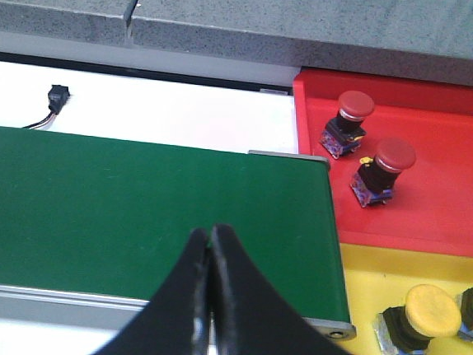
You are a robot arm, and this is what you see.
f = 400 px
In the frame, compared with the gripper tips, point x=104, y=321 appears lower.
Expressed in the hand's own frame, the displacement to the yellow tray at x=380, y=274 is 161 mm to the right, 176 mm down and 217 mm forward.
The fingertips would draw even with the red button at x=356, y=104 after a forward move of 318 mm.
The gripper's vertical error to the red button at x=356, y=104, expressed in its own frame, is 36 mm down.
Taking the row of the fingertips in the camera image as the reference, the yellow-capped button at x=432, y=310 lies below it.
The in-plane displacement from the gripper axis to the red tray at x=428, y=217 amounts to 230 mm to the right and 147 mm down.
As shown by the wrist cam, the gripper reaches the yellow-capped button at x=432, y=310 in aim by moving down.
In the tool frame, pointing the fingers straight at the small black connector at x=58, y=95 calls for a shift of 187 mm to the left and 44 mm down.
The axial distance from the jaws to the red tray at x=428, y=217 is 273 mm.
